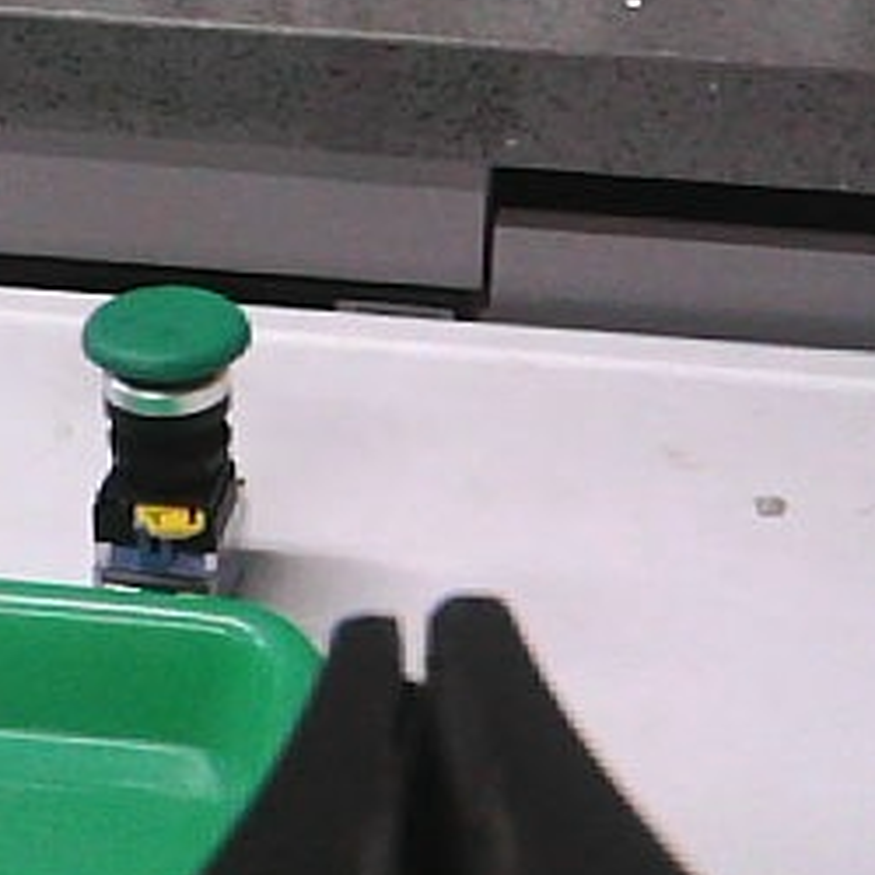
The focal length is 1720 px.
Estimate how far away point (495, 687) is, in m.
0.099
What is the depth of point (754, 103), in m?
0.507
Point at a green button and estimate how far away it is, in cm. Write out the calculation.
Pixel: (162, 334)
Edges: (85, 345), (245, 327)
Size in pixels = √((245 − 85)² + (345 − 327)²) = 161 px
Physical size ≈ 3.6 cm
Distance = focal length × physical size ÷ size in pixels = 1720 × 3.6 ÷ 161 = 38.5 cm
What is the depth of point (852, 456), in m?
0.493
